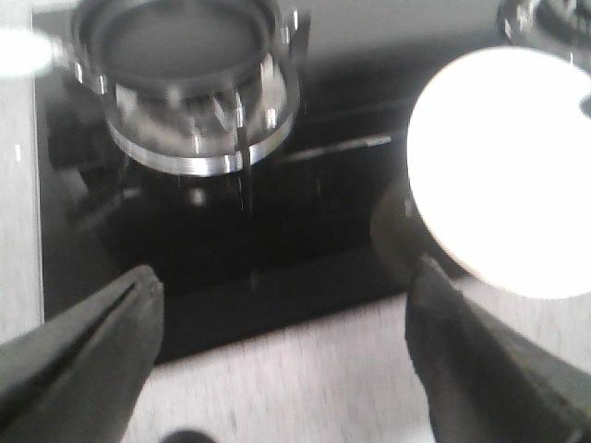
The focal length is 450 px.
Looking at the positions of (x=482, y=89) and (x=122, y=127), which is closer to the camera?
(x=482, y=89)

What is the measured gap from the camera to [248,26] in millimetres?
386

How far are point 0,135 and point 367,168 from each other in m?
0.319

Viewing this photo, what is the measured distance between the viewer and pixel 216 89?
33.0 cm

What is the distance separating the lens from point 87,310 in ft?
0.274

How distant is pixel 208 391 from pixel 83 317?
0.238m

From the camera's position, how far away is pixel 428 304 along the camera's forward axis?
103mm

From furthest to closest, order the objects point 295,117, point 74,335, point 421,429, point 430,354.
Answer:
point 295,117, point 421,429, point 430,354, point 74,335

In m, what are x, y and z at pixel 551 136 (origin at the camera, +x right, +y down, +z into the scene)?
(0.194, -0.049, 0.346)

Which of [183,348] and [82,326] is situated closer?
[82,326]

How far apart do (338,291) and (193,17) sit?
0.847 feet

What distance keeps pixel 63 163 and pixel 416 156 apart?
28.5cm

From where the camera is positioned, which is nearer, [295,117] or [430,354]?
[430,354]

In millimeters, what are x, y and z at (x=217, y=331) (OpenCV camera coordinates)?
(-54, 90, 314)

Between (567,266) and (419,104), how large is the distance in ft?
0.480

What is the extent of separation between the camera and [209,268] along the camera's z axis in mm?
338

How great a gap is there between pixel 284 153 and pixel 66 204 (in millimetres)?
181

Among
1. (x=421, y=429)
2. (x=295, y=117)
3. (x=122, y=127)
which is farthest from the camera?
(x=295, y=117)

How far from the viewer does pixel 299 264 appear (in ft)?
1.128

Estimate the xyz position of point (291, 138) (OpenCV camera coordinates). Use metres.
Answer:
(-0.004, -0.056, 0.409)

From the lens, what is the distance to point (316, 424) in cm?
28.9

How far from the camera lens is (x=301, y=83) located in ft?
1.464

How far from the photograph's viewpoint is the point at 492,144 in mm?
337
